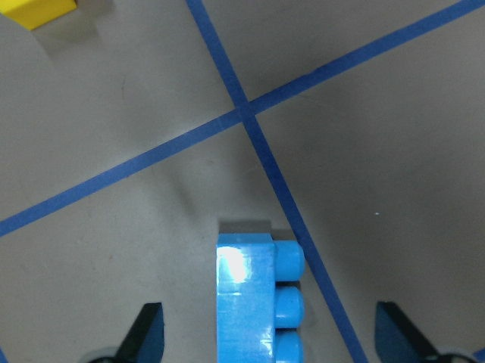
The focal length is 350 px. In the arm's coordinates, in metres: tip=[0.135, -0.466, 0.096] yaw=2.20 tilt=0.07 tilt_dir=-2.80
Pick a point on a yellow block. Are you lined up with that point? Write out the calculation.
Yellow block: at (31, 14)
Where the gripper would land: (263, 269)
Error right in the picture ≈ -0.142 m
Error up in the picture ≈ 0.165 m
Picture right, in the arm's axes = (cos(yaw), sin(yaw)) = (cos(2.20), sin(2.20)) = (-0.589, 0.808)
Picture up, in the arm's axes = (-sin(yaw), cos(yaw)) = (-0.808, -0.589)
Move = error right * picture right + error up * picture up = -0.142 * (-0.589, 0.808) + 0.165 * (-0.808, -0.589) = (-0.050, -0.212) m
New position = tip + move = (0.135, -0.466) + (-0.050, -0.212) = (0.085, -0.678) m
Distance to move = sqrt((-0.050)^2 + (-0.212)^2) = 0.218 m
Lined up (within 0.02 m)? 0.218 >= 0.02, so no
